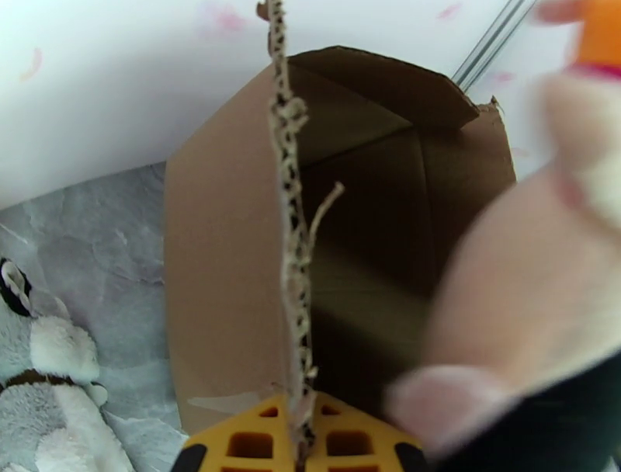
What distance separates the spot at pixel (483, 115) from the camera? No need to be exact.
It's roughly 18 cm from the lens.

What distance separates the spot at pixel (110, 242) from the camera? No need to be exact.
It's roughly 32 cm from the lens.

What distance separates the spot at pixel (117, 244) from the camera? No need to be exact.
It's roughly 33 cm from the lens.

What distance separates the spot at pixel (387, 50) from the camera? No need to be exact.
It's roughly 40 cm from the lens.

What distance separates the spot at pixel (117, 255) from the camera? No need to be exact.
It's roughly 32 cm from the lens.

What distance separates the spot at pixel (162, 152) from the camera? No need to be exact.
It's roughly 38 cm from the lens.

